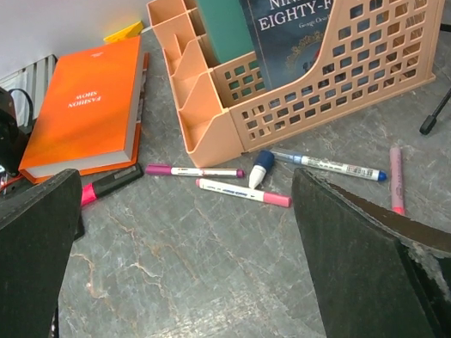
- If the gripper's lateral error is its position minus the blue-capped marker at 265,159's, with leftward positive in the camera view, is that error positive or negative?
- positive
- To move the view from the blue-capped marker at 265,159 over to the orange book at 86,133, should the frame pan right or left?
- left
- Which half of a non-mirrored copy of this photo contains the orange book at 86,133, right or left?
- left
